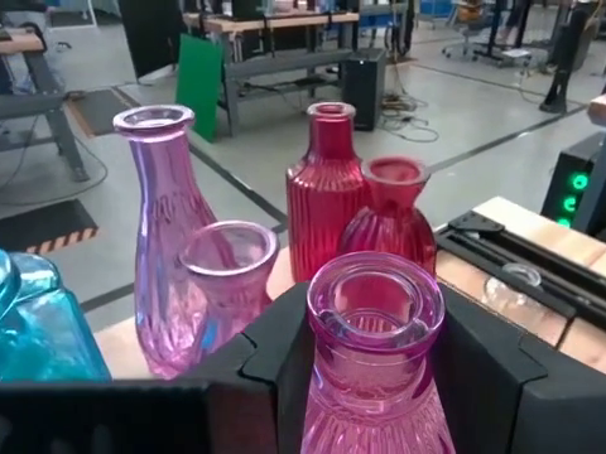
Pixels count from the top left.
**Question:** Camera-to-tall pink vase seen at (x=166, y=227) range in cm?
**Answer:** Roughly 20 centimeters

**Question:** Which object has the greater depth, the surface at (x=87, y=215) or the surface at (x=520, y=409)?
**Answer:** The surface at (x=87, y=215)

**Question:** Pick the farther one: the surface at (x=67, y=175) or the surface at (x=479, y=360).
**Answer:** The surface at (x=67, y=175)

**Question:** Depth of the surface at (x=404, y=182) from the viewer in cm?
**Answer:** Roughly 21 centimeters

